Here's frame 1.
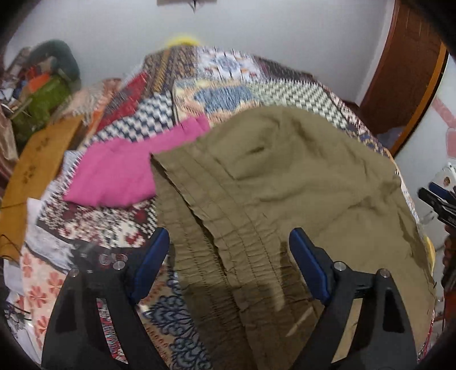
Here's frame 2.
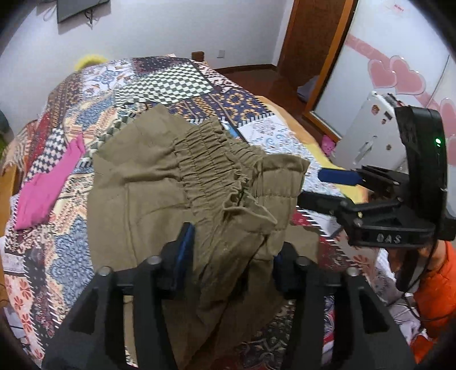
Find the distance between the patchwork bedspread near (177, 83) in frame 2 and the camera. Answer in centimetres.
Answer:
Approximately 42.4 centimeters
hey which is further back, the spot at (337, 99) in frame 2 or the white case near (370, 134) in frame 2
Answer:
The spot at (337, 99) in frame 2
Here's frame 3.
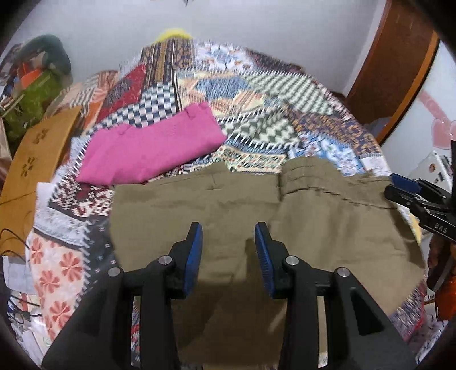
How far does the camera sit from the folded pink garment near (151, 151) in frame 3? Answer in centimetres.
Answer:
Approximately 25.1 centimeters
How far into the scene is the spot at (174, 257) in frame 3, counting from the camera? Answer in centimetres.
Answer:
Approximately 8.3 centimeters
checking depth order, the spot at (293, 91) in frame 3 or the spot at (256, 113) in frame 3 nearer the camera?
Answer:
The spot at (256, 113) in frame 3
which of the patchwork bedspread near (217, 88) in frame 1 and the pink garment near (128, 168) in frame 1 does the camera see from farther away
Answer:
The patchwork bedspread
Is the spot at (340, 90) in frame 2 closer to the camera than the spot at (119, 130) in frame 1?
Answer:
Nope
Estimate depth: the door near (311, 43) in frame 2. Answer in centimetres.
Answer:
Approximately 129.5 centimeters
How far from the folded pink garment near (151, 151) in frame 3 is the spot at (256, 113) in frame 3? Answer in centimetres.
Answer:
Approximately 20.0 centimeters
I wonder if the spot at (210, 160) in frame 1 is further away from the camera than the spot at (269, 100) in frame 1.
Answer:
Nope
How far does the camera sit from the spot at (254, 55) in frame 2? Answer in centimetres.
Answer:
Approximately 170.1 centimeters
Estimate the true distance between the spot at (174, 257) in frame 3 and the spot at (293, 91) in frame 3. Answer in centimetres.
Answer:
Approximately 51.1 centimeters
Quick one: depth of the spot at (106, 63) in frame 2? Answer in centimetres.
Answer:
Approximately 43.5 centimeters
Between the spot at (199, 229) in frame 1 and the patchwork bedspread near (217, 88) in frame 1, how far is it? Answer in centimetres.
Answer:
Approximately 30.5 centimeters
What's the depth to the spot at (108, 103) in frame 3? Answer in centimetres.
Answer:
Approximately 36.1 centimeters
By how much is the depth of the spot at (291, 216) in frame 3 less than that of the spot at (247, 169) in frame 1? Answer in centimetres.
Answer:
3.2 centimeters
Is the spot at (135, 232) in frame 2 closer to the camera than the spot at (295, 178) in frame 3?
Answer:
Yep
